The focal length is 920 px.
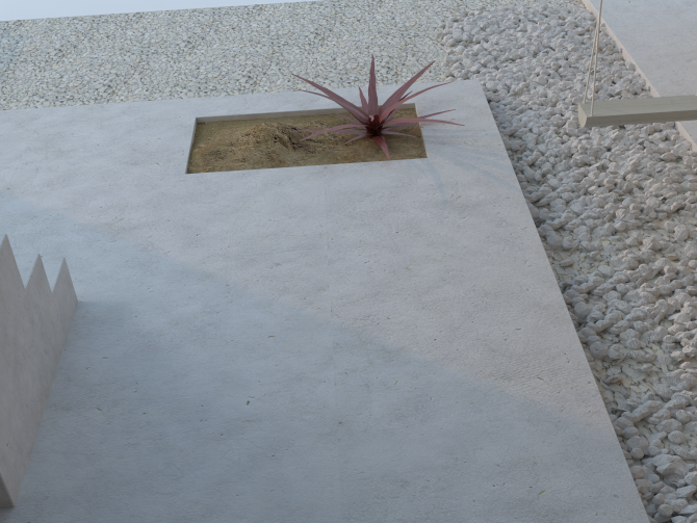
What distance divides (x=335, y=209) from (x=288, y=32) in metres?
2.26

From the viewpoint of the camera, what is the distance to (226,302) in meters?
3.13

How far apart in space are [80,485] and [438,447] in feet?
3.22

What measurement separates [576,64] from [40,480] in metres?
3.53

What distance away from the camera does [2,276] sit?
2490mm

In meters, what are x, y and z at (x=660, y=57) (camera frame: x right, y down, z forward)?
(1.59, -1.03, 4.82)

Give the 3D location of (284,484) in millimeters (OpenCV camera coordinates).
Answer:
(-172, 595, 2412)

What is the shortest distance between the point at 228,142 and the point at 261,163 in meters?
0.25

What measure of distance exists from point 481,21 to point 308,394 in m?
3.37

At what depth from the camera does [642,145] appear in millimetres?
4137

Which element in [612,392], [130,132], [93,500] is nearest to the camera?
[93,500]

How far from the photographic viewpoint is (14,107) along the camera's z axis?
4.85m

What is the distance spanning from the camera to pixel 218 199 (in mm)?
3716

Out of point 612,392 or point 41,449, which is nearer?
point 41,449

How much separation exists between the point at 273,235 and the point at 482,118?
50.1 inches

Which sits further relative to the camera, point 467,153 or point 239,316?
point 467,153

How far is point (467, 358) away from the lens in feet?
9.23

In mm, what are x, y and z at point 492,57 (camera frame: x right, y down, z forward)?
(765, -1071, 5018)

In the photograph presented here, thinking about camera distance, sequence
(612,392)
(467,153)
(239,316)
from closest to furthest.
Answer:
(612,392)
(239,316)
(467,153)

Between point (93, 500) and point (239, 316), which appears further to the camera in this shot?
point (239, 316)

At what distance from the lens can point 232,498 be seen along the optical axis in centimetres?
238

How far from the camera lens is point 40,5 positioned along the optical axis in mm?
8219

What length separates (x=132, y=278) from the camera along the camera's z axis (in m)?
3.28
